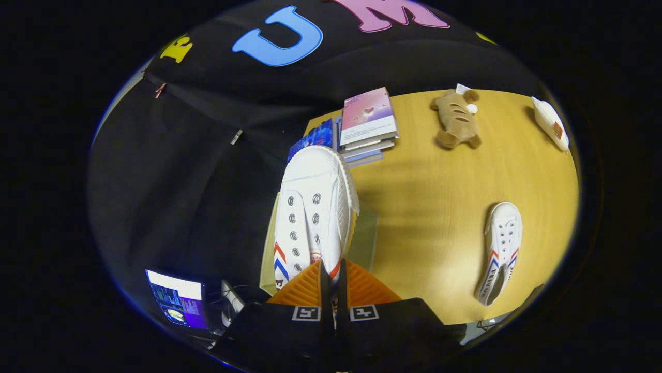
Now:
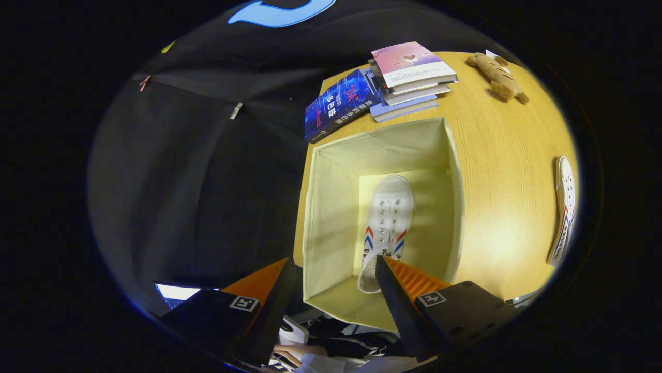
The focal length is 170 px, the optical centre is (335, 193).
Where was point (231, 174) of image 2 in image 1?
[226, 193]
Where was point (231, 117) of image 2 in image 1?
[232, 142]
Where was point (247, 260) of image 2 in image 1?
[229, 265]
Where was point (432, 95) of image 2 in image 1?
[377, 150]
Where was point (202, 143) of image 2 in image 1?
[205, 162]
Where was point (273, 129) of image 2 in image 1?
[265, 158]
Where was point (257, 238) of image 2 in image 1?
[239, 248]
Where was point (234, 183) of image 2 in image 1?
[227, 200]
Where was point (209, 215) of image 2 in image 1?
[202, 223]
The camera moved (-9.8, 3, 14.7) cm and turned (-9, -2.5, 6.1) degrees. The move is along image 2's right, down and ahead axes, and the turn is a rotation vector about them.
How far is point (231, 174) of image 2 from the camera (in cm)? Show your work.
Match in image 1: (226, 193)
Lens distortion: too large to triangulate
Depth ≈ 68.3 cm
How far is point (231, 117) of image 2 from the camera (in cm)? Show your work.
Match in image 1: (232, 142)
Lens distortion: too large to triangulate
Depth ≈ 66.6 cm
